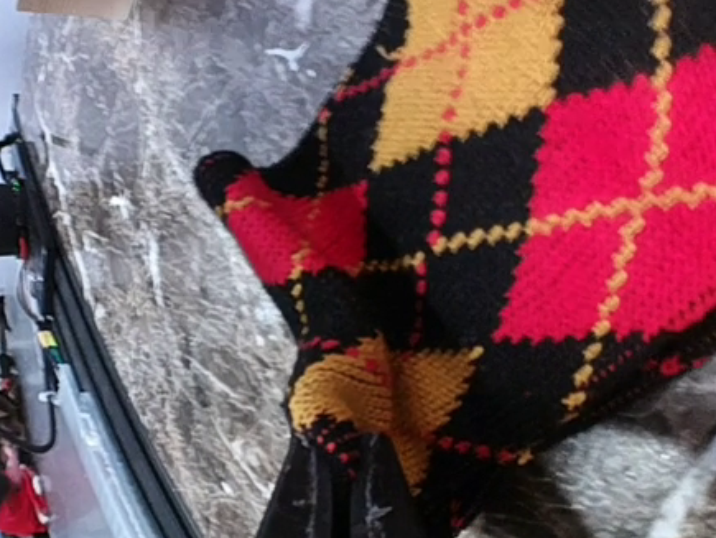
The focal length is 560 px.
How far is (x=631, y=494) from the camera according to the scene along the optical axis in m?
0.076

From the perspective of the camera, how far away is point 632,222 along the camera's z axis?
0.065 meters

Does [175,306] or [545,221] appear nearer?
[545,221]

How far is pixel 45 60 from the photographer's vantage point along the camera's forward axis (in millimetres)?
385

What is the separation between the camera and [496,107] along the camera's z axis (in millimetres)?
79

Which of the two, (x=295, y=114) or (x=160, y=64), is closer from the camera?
(x=295, y=114)

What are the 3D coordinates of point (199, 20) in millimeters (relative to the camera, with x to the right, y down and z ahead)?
(-52, -83, 170)

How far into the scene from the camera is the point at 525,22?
7.3 centimetres

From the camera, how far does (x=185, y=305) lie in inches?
7.54

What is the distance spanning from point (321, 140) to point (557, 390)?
0.066m

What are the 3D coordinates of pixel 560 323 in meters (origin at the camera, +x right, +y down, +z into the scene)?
(0.028, 0.007, 0.074)

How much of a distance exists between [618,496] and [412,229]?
0.055m

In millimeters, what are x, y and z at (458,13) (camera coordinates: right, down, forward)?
(16, -40, 81)

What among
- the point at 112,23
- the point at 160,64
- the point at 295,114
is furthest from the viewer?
the point at 112,23

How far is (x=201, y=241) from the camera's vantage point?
177 mm

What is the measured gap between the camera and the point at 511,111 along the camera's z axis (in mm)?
77

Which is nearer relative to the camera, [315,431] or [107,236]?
[315,431]

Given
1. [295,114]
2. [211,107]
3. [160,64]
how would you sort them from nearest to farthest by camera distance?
[295,114] → [211,107] → [160,64]

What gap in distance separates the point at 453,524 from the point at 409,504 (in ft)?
0.114

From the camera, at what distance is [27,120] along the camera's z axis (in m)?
0.459

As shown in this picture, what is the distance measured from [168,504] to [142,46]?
20.0 centimetres

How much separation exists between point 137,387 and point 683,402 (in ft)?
0.754

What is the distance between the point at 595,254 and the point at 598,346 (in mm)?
12
